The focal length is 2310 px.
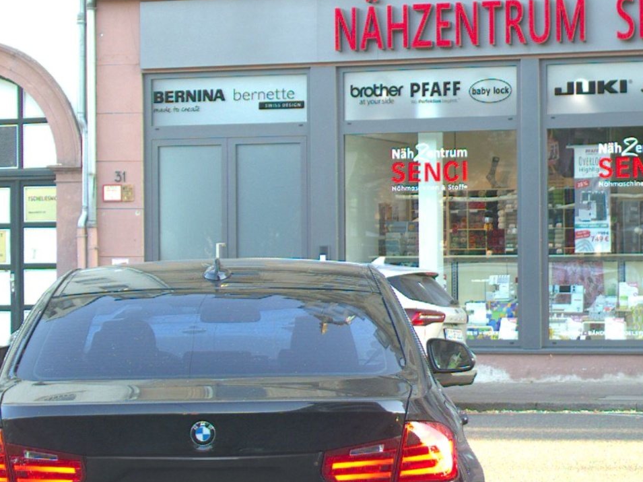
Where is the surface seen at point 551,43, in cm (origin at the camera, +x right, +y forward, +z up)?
(250, 2511, 214)

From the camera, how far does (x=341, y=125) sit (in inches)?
1027

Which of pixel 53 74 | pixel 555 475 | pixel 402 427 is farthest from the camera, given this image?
pixel 53 74

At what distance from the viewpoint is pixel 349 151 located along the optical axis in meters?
26.1

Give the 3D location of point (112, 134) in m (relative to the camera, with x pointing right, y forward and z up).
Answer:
(-2.44, 27.11, 1.24)

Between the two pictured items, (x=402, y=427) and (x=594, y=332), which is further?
(x=594, y=332)

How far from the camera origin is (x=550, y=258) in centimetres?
2520

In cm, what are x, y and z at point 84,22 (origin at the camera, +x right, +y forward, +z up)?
(-279, 2735, 255)

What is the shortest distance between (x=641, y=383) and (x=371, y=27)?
4982 mm

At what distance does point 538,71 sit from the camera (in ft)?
83.0

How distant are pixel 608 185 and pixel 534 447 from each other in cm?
963

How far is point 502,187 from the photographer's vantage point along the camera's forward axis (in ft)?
95.0

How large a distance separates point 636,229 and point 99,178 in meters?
6.62

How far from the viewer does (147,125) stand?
88.6 ft

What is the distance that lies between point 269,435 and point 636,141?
2225 centimetres

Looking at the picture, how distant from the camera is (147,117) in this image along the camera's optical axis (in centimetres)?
2703

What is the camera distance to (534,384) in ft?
81.6

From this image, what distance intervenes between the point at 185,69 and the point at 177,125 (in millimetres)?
661

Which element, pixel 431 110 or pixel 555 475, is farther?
pixel 431 110

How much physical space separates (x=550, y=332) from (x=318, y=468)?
18.5 m

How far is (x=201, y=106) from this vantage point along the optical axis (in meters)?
27.1

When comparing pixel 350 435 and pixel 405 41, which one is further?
pixel 405 41

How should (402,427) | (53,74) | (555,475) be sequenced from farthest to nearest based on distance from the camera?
(53,74), (555,475), (402,427)
